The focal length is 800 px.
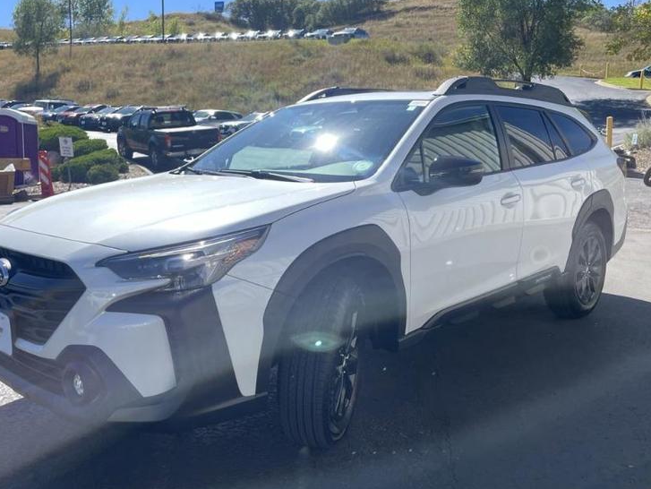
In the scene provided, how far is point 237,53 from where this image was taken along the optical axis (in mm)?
63892

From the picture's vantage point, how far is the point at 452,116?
16.0 feet

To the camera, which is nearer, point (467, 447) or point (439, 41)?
point (467, 447)

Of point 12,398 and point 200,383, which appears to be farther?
point 12,398

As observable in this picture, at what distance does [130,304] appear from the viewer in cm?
318

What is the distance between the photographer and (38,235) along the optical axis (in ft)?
12.0

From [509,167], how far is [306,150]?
1.41 m

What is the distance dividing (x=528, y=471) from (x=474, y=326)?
2.40 m

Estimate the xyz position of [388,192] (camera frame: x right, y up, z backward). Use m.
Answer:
(0.33, 0.27, -4.17)

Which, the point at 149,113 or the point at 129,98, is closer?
the point at 149,113

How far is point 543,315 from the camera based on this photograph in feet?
21.2

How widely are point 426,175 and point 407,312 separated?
0.82 meters

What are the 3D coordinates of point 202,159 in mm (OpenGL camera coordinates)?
(-805, 555, -5229)

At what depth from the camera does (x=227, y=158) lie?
16.6ft

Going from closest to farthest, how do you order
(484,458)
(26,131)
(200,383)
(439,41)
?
(200,383) < (484,458) < (26,131) < (439,41)

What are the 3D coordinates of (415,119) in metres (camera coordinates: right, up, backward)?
(0.52, 0.72, -4.60)

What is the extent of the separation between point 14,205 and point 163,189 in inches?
505

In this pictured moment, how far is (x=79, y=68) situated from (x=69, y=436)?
70072mm

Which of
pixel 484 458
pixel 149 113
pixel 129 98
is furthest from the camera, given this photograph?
pixel 129 98

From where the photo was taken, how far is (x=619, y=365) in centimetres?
534

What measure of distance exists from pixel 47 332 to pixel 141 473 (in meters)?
0.85

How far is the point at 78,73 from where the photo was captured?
67778mm

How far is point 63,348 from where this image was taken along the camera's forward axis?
3.28m
